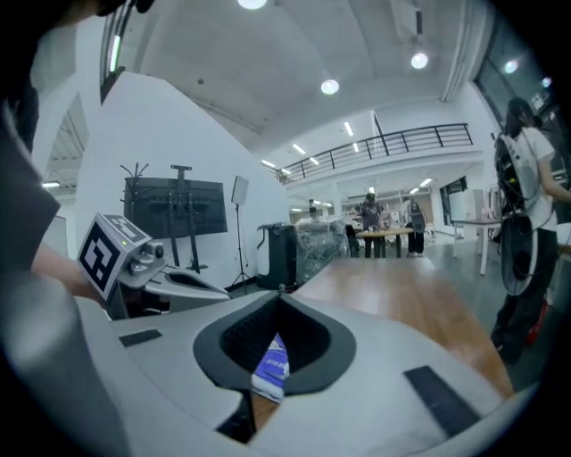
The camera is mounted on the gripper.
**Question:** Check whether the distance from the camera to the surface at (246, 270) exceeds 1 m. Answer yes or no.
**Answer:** yes

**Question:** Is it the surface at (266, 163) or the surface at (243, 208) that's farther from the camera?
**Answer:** the surface at (266, 163)

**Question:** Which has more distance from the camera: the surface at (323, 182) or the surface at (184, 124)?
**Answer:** the surface at (323, 182)

